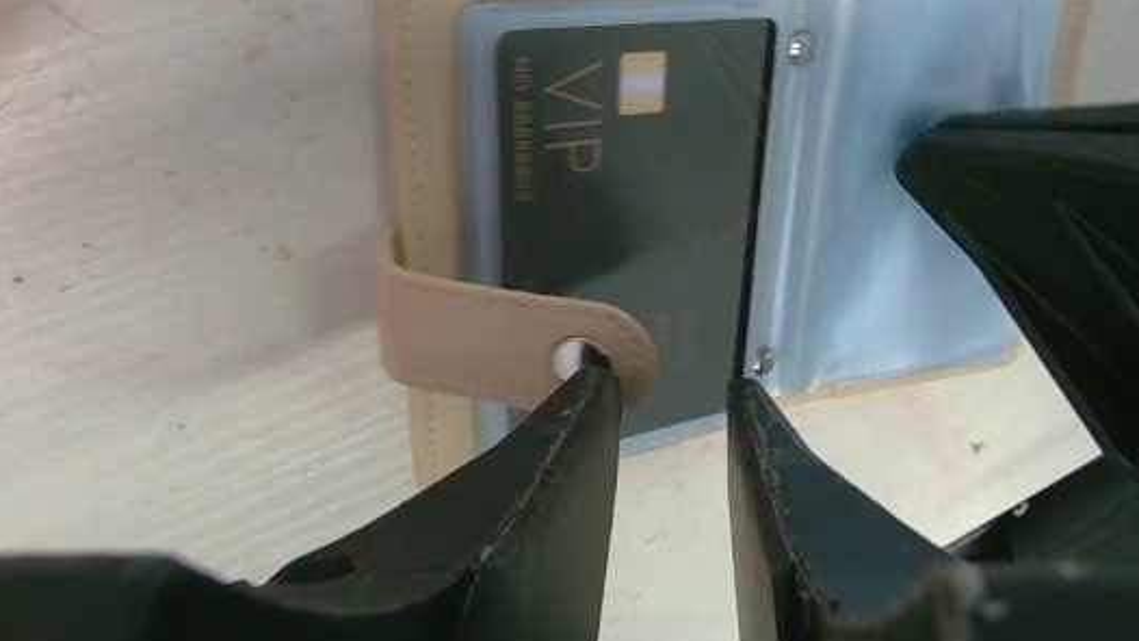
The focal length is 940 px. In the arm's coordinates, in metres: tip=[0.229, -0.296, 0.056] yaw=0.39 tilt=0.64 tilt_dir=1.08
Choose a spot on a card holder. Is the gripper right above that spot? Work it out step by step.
Card holder: at (473, 338)
Where the gripper would land: (577, 294)
Offset right in the picture ≈ -0.024 m
Offset up in the picture ≈ 0.005 m, ignoring height (the point only appears below the landing spot because of the viewpoint)
Picture right, in the arm's axes = (cos(yaw), sin(yaw)) = (cos(0.39), sin(0.39)) = (0.925, 0.380)
Picture up, in the arm's axes = (-sin(yaw), cos(yaw)) = (-0.380, 0.925)
Move = offset right * picture right + offset up * picture up = -0.024 * (0.925, 0.380) + 0.005 * (-0.380, 0.925) = (-0.024, -0.004) m
New position = tip + move = (0.229, -0.296) + (-0.024, -0.004) = (0.205, -0.300) m
Length of the move = sqrt((-0.024)^2 + (-0.004)^2) = 0.024 m
Lined up (within 0.02 m)? 0.024 >= 0.02, so no
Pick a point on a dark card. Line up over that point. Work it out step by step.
Dark card: at (633, 102)
Where the gripper would land: (577, 294)
Offset right in the picture ≈ 0.014 m
Offset up in the picture ≈ 0.036 m
Picture right, in the arm's axes = (cos(yaw), sin(yaw)) = (cos(0.39), sin(0.39)) = (0.925, 0.380)
Picture up, in the arm's axes = (-sin(yaw), cos(yaw)) = (-0.380, 0.925)
Move = offset right * picture right + offset up * picture up = 0.014 * (0.925, 0.380) + 0.036 * (-0.380, 0.925) = (-0.001, 0.039) m
New position = tip + move = (0.229, -0.296) + (-0.001, 0.039) = (0.228, -0.257) m
Length of the move = sqrt((-0.001)^2 + 0.039^2) = 0.039 m
Lined up to begin with (within 0.02 m)? 0.039 >= 0.02, so no
